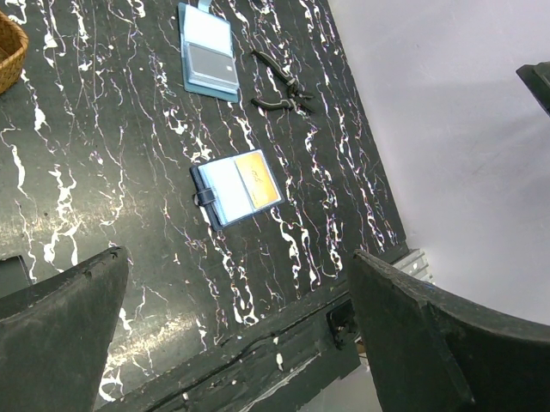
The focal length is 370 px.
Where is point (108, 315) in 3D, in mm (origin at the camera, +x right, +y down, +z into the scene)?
(-58, 38, 123)

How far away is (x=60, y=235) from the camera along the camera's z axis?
40.8cm

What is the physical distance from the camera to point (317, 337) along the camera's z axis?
2.127 ft

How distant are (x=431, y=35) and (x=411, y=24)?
56 millimetres

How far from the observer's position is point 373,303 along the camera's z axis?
0.402 feet

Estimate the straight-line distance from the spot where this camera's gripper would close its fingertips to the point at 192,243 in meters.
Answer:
0.390

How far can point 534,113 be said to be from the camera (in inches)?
28.64

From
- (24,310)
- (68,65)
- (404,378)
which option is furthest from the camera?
(68,65)

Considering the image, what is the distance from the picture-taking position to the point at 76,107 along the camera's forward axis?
1.484 feet

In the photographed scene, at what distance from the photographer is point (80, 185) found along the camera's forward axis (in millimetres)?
435

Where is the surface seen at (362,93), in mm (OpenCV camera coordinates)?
(212, -279, 940)

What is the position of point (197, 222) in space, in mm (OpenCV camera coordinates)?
(-115, 25, 537)

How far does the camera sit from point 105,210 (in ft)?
1.476

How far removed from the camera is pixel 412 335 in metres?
0.096

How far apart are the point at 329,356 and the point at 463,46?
2.174 ft

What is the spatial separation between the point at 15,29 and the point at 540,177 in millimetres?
870

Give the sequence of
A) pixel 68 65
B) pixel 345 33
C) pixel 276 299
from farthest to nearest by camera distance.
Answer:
pixel 345 33 → pixel 276 299 → pixel 68 65

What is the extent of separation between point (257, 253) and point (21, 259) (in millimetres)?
334

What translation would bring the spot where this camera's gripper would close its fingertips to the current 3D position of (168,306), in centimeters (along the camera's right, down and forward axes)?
(-12.6, 11.4, 33.0)

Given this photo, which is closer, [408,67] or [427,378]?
[427,378]

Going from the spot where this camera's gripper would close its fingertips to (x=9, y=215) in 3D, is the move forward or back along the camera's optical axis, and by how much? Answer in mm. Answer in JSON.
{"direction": "forward", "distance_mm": 229}

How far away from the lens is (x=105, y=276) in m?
0.120

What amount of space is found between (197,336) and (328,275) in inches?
11.56

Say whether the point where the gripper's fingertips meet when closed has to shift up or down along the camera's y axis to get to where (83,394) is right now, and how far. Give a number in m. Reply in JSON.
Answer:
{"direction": "down", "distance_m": 0.037}

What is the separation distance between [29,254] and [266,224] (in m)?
0.353

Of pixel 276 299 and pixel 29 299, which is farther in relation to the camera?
pixel 276 299
